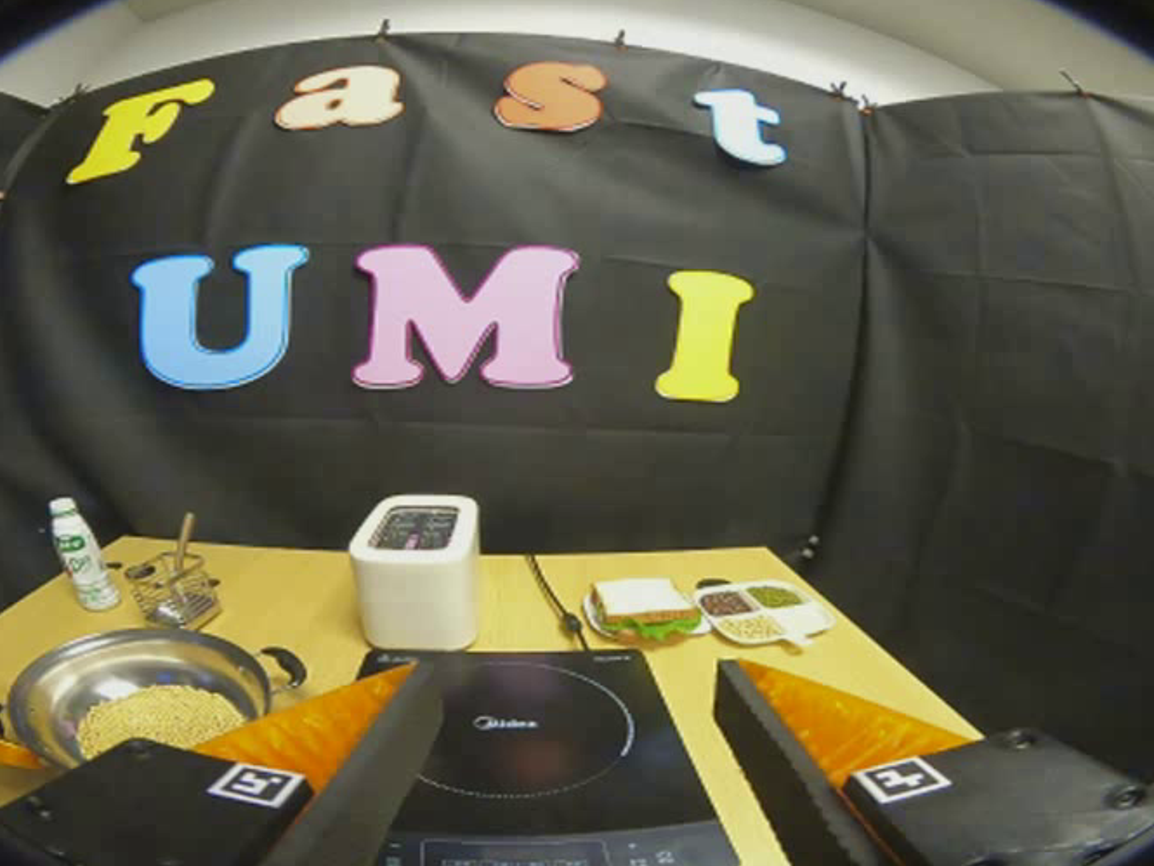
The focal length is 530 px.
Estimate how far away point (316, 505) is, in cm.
85.9
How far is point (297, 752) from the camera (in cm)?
8.6
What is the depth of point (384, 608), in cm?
49.8
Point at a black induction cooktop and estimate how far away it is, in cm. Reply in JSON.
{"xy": [552, 807], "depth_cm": 30.0}
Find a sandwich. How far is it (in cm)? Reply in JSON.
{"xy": [637, 608], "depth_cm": 57.8}
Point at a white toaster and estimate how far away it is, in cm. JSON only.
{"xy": [413, 547], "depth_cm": 53.0}
